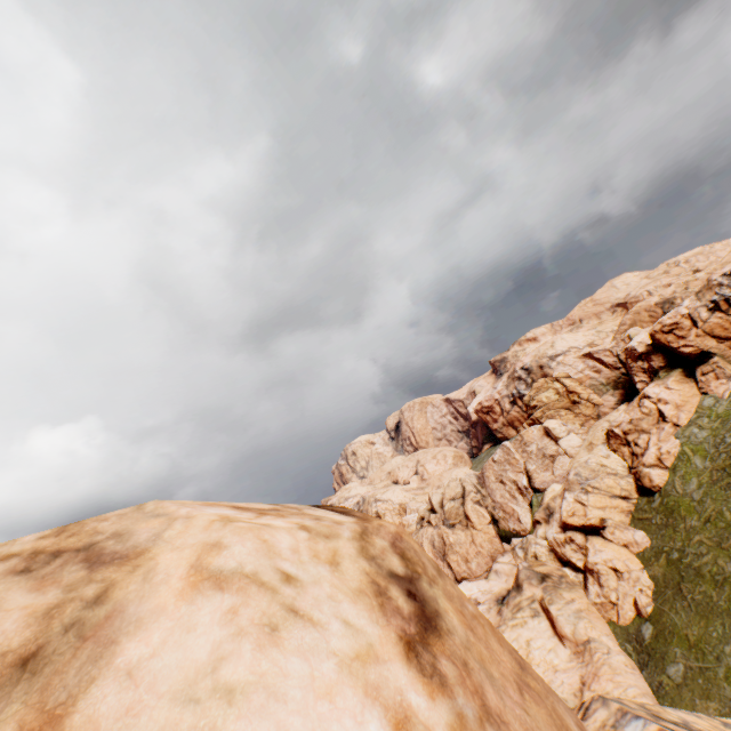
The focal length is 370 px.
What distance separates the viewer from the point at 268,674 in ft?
4.22

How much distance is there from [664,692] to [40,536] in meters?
28.0

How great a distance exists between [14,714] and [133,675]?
0.32 m

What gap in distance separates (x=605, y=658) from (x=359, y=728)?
1119 inches

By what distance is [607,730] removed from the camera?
5.04 metres

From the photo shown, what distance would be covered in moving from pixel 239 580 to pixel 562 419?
43.9 metres

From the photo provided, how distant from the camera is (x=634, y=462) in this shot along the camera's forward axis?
2930cm

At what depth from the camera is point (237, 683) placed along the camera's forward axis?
124cm

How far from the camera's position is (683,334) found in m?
29.4

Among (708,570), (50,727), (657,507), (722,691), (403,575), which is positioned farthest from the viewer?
(657,507)

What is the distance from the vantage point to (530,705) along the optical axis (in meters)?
1.79

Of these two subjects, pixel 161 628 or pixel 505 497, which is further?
pixel 505 497

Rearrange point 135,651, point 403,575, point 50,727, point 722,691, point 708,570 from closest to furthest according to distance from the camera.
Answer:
point 50,727 < point 135,651 < point 403,575 < point 722,691 < point 708,570

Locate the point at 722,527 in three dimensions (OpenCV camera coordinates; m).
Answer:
(20.36, 9.22, 20.84)

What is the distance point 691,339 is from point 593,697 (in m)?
32.6

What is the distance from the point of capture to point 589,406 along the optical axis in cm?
3875

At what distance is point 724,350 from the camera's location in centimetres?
2719

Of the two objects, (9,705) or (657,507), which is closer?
(9,705)

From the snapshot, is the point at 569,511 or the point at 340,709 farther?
the point at 569,511

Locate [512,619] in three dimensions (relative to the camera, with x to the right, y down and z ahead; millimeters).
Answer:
(10353, 17926, 25781)

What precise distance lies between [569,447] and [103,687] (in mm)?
41166

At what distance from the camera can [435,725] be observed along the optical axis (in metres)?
1.37

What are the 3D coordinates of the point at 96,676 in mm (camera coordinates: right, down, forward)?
(-915, 1059, 1243)
